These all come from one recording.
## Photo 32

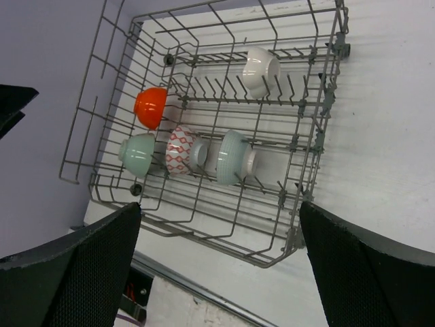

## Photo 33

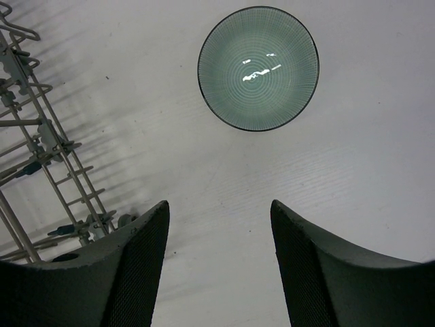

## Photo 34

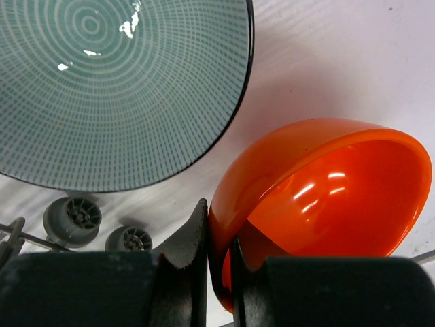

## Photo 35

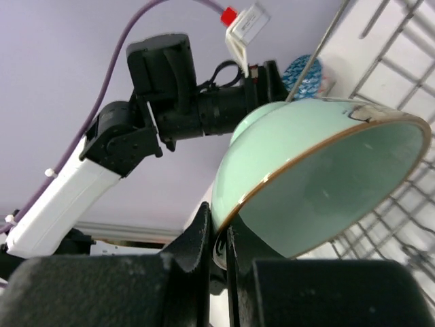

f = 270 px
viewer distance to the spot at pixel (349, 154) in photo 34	152 millimeters
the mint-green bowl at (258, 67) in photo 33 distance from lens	288 millimeters
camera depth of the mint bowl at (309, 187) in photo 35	182 millimeters
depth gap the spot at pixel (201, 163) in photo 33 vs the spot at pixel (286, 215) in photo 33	206 millimeters
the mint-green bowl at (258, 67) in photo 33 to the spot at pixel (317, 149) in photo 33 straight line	113 millimeters
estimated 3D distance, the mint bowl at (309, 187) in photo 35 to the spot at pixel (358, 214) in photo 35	36 millimeters
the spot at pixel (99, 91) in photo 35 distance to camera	559 millimeters
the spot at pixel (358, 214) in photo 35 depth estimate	177 millimeters
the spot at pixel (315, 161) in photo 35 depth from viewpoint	180 millimeters
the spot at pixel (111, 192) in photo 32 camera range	796 millimeters
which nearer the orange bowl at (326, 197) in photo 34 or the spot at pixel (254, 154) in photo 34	the spot at pixel (254, 154) in photo 34
